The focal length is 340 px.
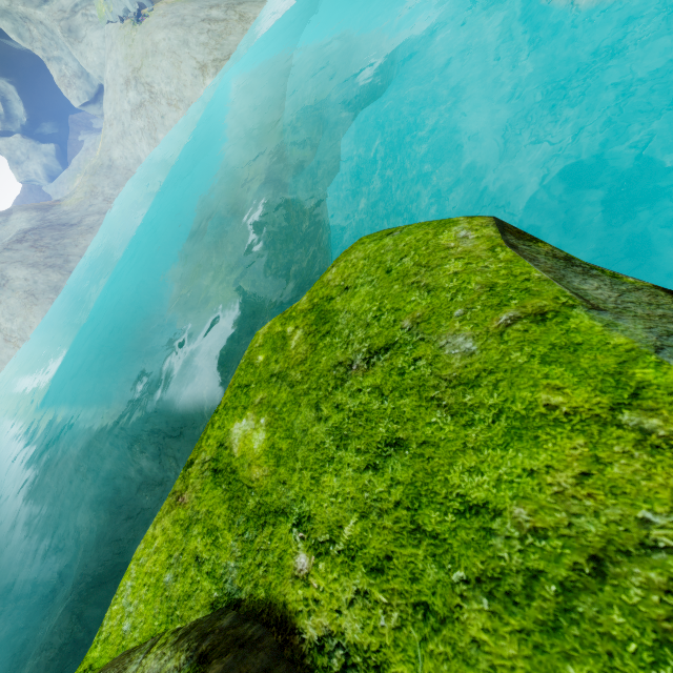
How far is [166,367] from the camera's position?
21562mm

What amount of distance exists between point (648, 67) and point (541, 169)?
1745 mm

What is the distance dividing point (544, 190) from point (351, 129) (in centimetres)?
689

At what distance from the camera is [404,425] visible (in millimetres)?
1047

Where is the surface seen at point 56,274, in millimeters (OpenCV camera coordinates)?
(-22317, -4899, 26797)

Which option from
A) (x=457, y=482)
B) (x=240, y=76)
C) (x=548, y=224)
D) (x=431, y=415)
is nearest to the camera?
(x=457, y=482)

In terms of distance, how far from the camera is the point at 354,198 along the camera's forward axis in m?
10.4

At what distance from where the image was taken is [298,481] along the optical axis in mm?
1222

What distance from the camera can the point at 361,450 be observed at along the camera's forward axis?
1.10 m

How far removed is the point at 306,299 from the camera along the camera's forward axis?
156cm

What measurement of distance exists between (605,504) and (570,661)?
0.91 feet

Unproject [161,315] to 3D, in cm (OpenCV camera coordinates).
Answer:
(-1271, -149, 2442)

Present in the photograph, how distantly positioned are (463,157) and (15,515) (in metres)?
34.2

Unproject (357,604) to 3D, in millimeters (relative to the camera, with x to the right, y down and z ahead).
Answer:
(56, 733, 922)

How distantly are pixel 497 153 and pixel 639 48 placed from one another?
2.19 meters

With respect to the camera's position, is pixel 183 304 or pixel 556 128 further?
pixel 183 304

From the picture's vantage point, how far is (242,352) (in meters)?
19.5

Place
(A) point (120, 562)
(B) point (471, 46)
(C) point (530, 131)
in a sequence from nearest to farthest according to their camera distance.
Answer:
1. (C) point (530, 131)
2. (B) point (471, 46)
3. (A) point (120, 562)

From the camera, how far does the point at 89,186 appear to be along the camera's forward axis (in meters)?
33.4

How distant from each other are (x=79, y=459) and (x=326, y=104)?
25.8 m

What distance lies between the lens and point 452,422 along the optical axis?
95 cm

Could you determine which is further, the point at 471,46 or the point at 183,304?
the point at 183,304

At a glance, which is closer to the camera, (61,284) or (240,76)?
(61,284)
